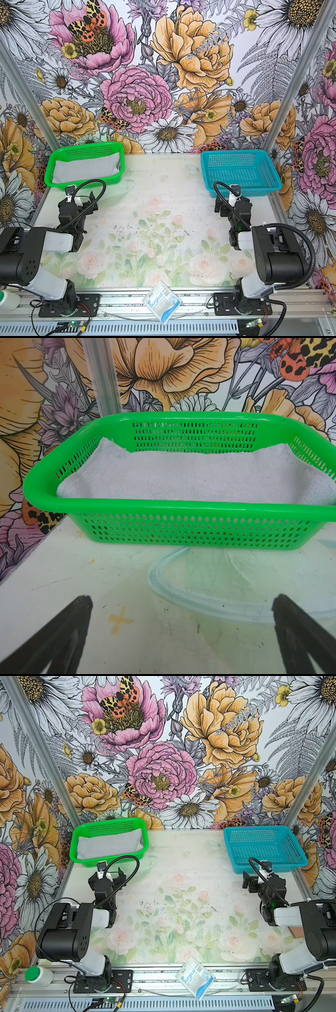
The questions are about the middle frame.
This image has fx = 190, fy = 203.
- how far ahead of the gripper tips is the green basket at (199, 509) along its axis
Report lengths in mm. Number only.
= 82
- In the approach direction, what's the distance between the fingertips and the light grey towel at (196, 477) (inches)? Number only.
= 8.9
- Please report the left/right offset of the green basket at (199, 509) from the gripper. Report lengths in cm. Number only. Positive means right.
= 1.7
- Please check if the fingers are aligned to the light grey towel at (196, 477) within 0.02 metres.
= No
